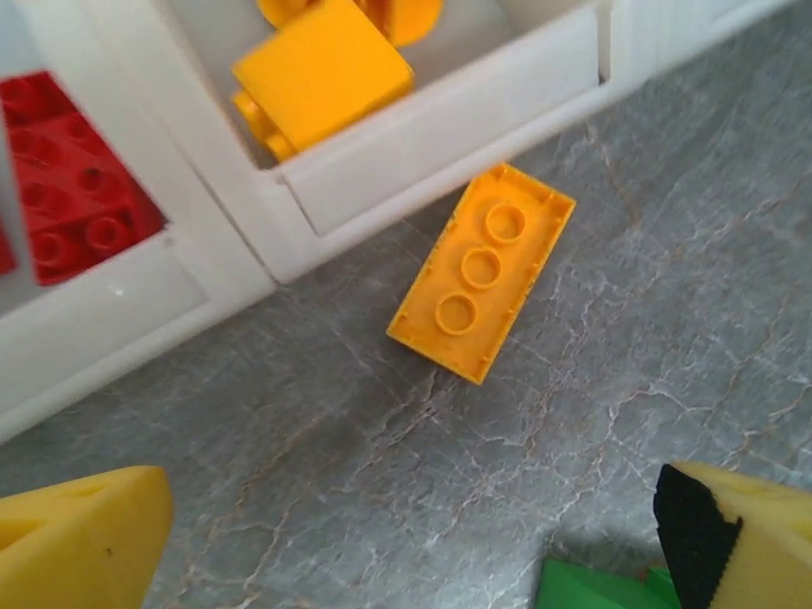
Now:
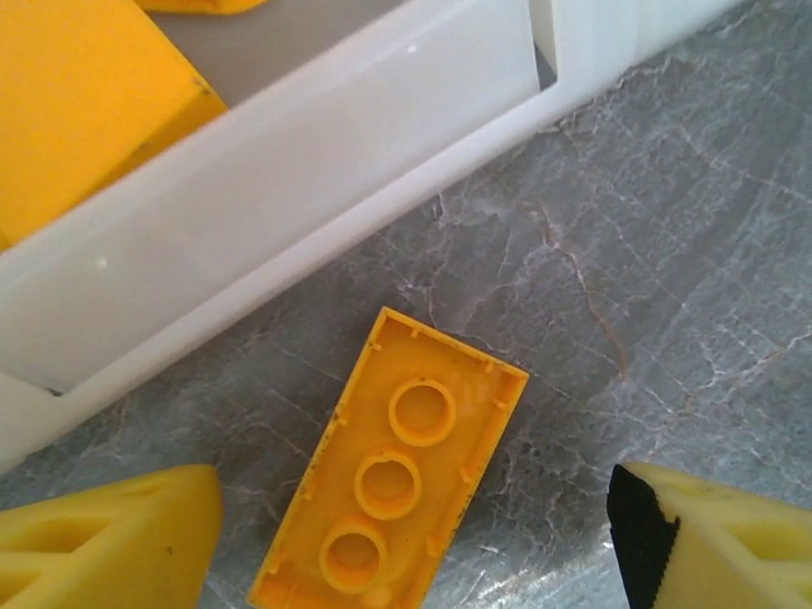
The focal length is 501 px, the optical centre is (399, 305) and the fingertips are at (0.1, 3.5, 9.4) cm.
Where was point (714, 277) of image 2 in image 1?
[696, 169]
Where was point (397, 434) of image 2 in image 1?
[490, 234]
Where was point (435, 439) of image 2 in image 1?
[514, 240]
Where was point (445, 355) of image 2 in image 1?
[521, 192]
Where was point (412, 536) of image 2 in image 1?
[496, 303]
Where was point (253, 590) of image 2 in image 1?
[391, 325]
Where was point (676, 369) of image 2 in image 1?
[671, 226]
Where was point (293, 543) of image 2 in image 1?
[419, 299]
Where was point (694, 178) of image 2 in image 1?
[683, 106]
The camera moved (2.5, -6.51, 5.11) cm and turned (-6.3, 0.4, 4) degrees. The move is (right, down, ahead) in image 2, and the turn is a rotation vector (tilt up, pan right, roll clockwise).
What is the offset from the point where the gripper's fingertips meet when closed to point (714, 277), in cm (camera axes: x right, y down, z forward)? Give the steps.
Match in image 1: (696, 169)
Lens distortion: small
Without the rotation = (696, 169) rotated by (6.3, -0.4, -4) degrees = (690, 87)
Parallax in y = 87 - 277 = -190 px
Pixels from centre = 87 - 305 = -218 px
Depth = (focal length · move down - pixels from centre · move ahead) / parallax = (501 · (-6.51) - (-218) · 5.11) / (-190) = (-3261.51 - (-1113.98)) / (-190) = -2147.53 / (-190) = 11.3 cm
Right of the camera = (x - centre x) · depth / focal length = (714 - 399) · 11.3 / 501 = 7.1 cm
Down from the camera = (y - centre y) · depth / focal length = (277 - 305) · 11.3 / 501 = -0.6 cm
Offset = (right, down, depth) - fingertips = (7.1, -0.6, 11.3) - (0.1, 3.5, 9.4) = (7.0, -4.1, 1.9) cm
Would closing now pinch that exact spot? no
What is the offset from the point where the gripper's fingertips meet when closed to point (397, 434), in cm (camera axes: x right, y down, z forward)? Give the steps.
Match in image 1: (490, 234)
Lens distortion: small
Without the rotation = (490, 234) rotated by (6.3, -0.4, -4) degrees = (481, 171)
Parallax in y = 171 - 434 = -263 px
Pixels from centre = 171 - 305 = -134 px
Depth = (focal length · move down - pixels from centre · move ahead) / parallax = (501 · (-6.51) - (-134) · 5.11) / (-263) = (-3261.51 - (-684.74)) / (-263) = -2576.77 / (-263) = 9.8 cm
Right of the camera = (x - centre x) · depth / focal length = (397 - 399) · 9.8 / 501 = 0.0 cm
Down from the camera = (y - centre y) · depth / focal length = (434 - 305) · 9.8 / 501 = 2.5 cm
Offset = (right, down, depth) - fingertips = (0.0, 2.5, 9.8) - (0.1, 3.5, 9.4) = (-0.1, -1.0, 0.4) cm
Would closing now pinch that exact spot? maybe
